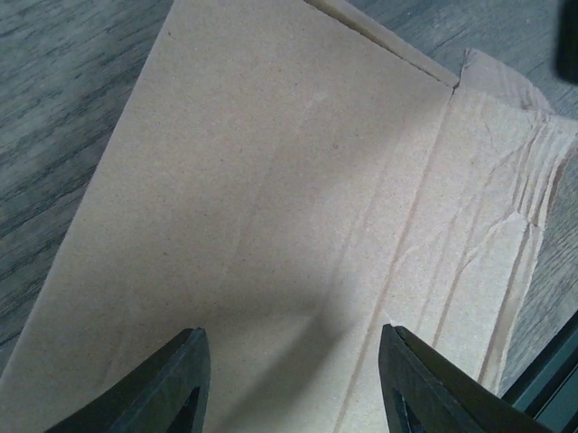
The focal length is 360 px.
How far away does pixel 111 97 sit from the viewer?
0.135m

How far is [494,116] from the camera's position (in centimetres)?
19.1

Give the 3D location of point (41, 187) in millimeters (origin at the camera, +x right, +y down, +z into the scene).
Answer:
(-92, -12, 128)

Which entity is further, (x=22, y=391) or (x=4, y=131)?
(x=4, y=131)

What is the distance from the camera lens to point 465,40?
0.615ft

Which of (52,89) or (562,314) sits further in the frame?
(562,314)

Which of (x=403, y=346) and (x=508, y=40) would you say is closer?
(x=403, y=346)

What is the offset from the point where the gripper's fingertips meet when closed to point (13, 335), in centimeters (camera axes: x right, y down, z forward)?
(-10.0, 0.7, 3.0)

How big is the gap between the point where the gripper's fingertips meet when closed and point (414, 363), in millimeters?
33

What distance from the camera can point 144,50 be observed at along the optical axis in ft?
0.455

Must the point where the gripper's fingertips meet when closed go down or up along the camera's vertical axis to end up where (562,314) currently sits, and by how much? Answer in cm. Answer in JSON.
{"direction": "down", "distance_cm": 2.2}

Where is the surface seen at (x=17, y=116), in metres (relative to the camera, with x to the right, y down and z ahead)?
(-0.099, -0.037, 0.126)

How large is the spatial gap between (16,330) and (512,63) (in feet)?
0.876

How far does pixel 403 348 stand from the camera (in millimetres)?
82

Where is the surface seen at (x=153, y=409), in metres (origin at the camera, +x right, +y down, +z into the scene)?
(-0.026, 0.035, 0.065)

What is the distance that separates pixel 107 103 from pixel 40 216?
4.9 cm

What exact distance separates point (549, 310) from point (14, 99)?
0.280 metres

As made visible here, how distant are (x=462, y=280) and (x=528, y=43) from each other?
0.143 m

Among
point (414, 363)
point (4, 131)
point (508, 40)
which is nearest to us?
point (414, 363)

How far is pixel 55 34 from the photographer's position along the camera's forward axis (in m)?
0.130

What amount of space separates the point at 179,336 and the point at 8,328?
3.31 inches

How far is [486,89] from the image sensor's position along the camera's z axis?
19.1 centimetres

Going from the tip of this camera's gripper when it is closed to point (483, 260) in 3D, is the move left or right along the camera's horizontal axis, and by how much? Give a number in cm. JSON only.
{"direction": "right", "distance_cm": 10.0}

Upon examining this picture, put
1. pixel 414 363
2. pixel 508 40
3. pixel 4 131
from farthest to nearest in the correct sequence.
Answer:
pixel 508 40
pixel 4 131
pixel 414 363

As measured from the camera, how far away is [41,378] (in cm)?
8.5

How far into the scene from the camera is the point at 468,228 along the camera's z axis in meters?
0.180

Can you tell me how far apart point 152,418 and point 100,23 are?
5.54 inches
